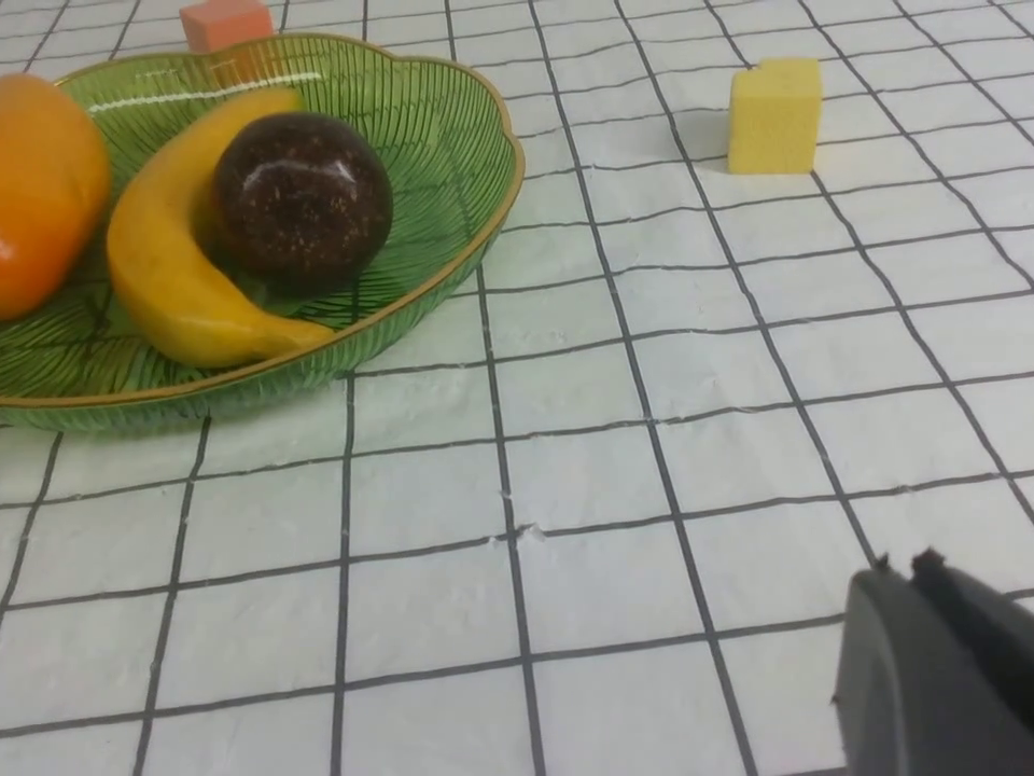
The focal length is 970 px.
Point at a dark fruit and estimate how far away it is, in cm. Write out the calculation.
Location: (302, 195)
Endpoints: (227, 146), (375, 255)
Size in the image = √((375 - 227)² + (255 - 146)²) = 184 px
Actual size ≈ 6.1 cm
Distance = focal length × actual size / size in the image = 970 × 6.1 / 184 = 32.2 cm
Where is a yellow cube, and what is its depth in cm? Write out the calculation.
Location: (776, 112)
Endpoints: (775, 58), (775, 174)
Size in the image = 174 - 58 = 116 px
Actual size ≈ 4.6 cm
Distance = focal length × actual size / size in the image = 970 × 4.6 / 116 = 38.5 cm
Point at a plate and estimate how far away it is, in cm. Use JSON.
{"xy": [464, 205], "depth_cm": 39.2}
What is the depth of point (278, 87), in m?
0.44
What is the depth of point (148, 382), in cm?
33.7
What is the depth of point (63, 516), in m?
0.30
